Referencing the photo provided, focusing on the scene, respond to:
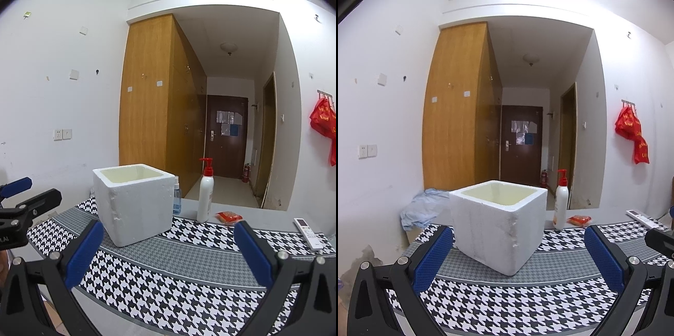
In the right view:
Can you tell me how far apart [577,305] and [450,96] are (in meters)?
1.73

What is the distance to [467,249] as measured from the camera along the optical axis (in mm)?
340

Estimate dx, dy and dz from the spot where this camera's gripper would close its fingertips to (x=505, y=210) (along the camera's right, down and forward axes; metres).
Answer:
(-0.011, 0.027, 0.136)

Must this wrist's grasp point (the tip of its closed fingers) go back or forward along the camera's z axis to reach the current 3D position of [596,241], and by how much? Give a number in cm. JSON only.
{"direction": "back", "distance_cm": 4.5}

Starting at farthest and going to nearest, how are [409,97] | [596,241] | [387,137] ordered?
[409,97]
[387,137]
[596,241]

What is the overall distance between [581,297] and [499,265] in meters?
0.18

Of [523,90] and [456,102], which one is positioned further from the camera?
[523,90]

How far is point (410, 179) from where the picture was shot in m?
1.32

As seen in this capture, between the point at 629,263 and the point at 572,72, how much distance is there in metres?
2.73

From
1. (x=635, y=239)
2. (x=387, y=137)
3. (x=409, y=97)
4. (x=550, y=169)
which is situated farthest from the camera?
(x=550, y=169)

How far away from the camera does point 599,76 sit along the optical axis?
1301 millimetres

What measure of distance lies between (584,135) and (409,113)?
198.1 cm

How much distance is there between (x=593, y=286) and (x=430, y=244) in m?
0.33

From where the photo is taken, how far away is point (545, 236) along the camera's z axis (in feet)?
1.46

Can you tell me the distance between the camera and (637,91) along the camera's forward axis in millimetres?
1178

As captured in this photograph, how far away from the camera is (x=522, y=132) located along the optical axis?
154.78 inches

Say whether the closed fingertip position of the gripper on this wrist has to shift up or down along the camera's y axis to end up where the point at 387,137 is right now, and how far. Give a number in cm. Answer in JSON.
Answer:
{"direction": "up", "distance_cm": 29.6}

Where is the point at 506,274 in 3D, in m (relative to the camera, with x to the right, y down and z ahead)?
(-0.004, 0.223, 0.283)

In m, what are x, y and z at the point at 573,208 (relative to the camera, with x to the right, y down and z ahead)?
(0.969, 0.568, 2.091)

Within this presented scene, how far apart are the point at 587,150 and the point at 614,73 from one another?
39.59 inches

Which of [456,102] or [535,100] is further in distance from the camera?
[535,100]

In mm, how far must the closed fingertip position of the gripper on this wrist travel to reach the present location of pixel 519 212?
149

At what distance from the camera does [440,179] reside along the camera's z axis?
5.100 feet

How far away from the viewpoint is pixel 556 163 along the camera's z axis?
3096 mm

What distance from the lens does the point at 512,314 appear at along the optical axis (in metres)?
0.18

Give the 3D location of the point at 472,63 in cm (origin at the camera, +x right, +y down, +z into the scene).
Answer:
(-36.7, -108.2, 137.2)

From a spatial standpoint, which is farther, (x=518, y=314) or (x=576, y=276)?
(x=576, y=276)
